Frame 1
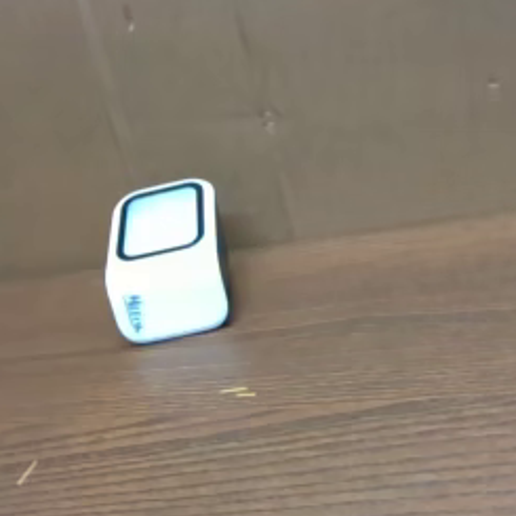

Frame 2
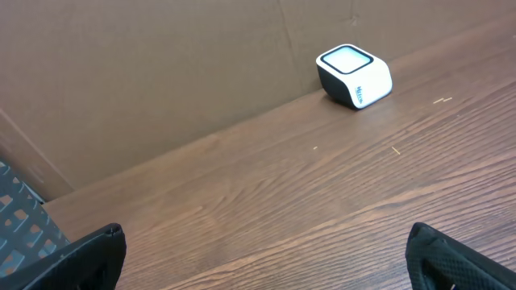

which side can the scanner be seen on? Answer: Right
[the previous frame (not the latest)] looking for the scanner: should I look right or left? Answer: Left
